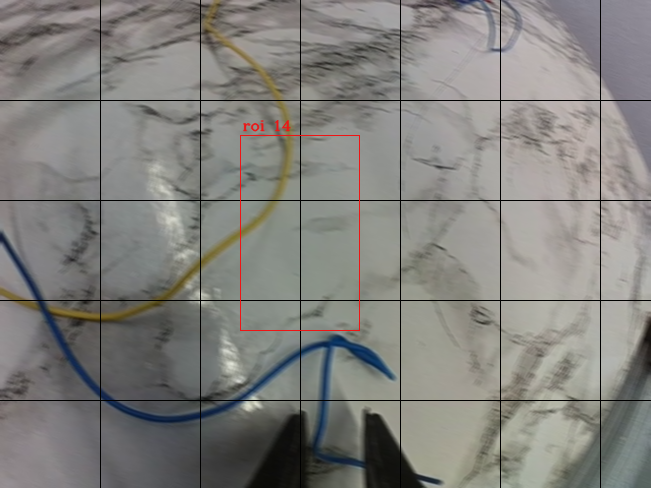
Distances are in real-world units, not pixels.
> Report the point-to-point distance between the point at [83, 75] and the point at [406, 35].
around 16.4 cm
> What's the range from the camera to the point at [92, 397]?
around 7.5 cm
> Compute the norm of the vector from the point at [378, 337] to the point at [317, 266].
around 3.2 cm
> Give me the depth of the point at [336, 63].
around 14.0 cm
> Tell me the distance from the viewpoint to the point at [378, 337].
around 11.4 cm
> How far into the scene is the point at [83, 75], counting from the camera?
around 9.4 cm
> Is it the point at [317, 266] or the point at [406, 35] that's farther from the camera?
the point at [406, 35]
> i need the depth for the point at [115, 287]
around 8.6 cm
